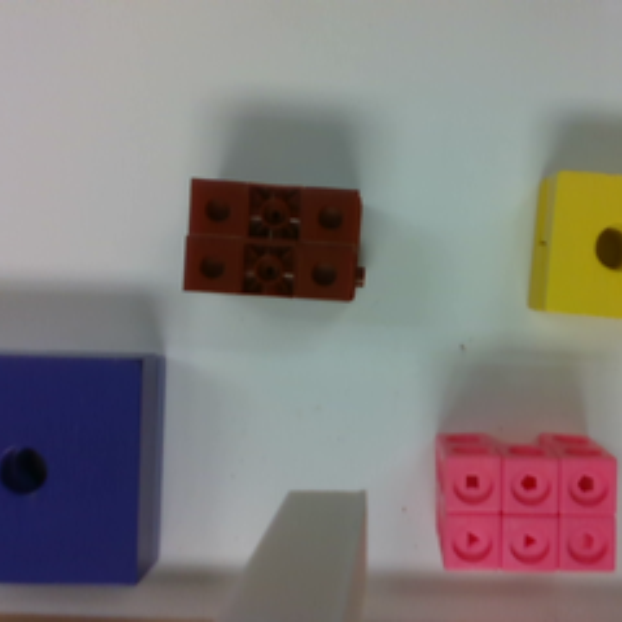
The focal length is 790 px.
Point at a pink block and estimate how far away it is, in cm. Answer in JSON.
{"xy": [529, 537], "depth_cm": 27.5}
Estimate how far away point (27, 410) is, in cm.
27.6
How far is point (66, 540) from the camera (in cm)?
27.8
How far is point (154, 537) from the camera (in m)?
0.30
